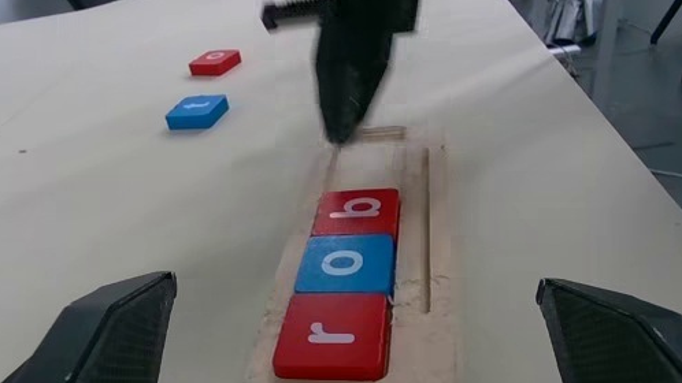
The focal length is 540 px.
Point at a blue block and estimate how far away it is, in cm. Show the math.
Location: (338, 264)
Opposite edges: (302, 262), (394, 264)
Apparent size = sqrt((394 - 302)**2 + (264 - 262)**2) = 92 px
Actual size ~ 3.1 cm
Depth = focal length * actual size / apparent size = 540 * 3.1 / 92 = 18.2 cm
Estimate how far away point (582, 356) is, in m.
0.088
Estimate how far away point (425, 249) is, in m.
0.185
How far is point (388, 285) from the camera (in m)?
0.167
